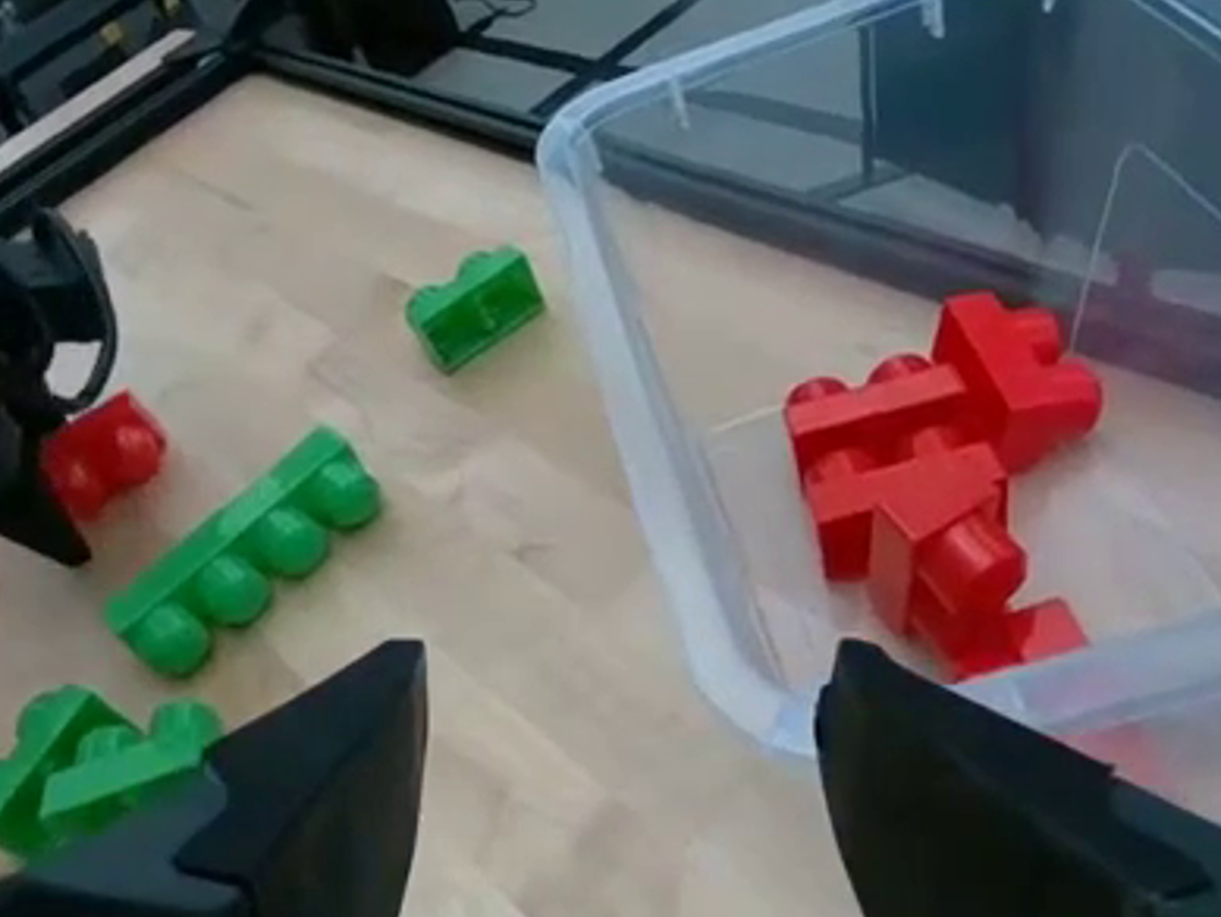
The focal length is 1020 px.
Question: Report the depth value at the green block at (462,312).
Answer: 0.50 m

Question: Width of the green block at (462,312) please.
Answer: 0.04 m

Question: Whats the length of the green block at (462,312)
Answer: 0.06 m

